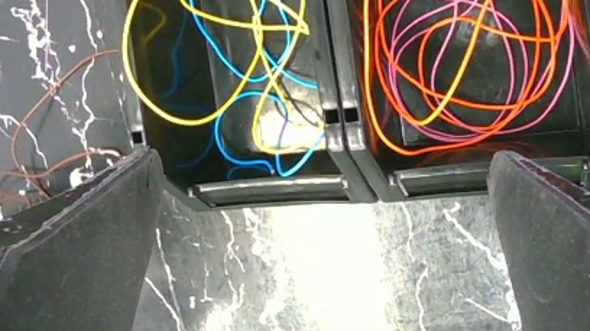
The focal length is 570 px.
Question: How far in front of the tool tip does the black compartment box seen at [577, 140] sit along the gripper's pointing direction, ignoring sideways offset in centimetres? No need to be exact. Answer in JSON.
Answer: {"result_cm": 8}

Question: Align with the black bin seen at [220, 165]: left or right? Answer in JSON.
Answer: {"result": "left"}

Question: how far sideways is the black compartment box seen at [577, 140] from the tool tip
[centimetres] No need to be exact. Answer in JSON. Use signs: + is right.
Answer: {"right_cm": 13}

